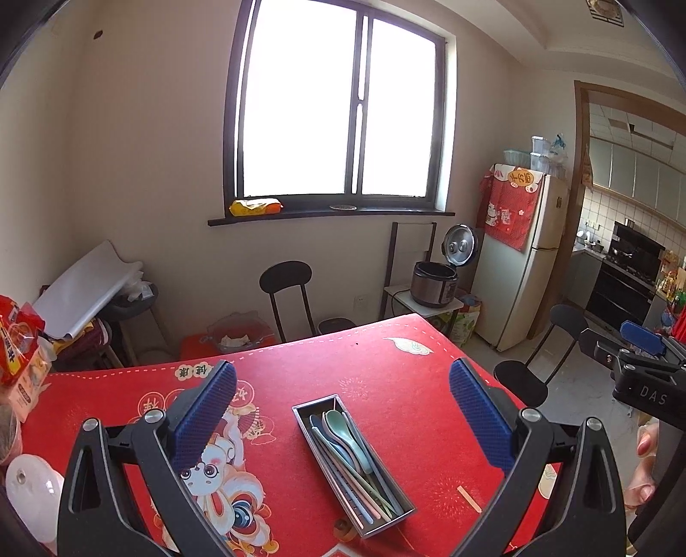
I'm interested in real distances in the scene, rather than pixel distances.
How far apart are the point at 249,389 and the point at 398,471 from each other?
359 mm

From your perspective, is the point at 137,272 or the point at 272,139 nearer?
the point at 137,272

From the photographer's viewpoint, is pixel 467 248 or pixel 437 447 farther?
pixel 467 248

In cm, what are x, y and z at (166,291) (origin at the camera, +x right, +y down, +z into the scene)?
(-86.8, 3.1, 111.4)

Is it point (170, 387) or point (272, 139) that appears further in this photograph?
point (272, 139)

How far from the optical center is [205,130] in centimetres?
92.2

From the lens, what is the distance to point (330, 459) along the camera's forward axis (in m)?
0.40

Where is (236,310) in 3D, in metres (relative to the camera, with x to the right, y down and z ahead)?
(-0.561, 0.134, 1.334)

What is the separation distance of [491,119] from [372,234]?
138.4 cm

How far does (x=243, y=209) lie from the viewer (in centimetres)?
115.0

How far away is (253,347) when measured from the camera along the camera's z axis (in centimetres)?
125.2

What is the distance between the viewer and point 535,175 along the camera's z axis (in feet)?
4.08

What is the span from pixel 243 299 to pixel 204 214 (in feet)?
1.60

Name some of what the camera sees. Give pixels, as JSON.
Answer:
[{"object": "tray", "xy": [388, 521]}]

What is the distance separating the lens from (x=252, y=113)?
1.06 m

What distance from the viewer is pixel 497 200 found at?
5.176ft

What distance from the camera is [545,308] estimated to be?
1.77 m

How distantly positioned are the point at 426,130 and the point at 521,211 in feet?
2.79
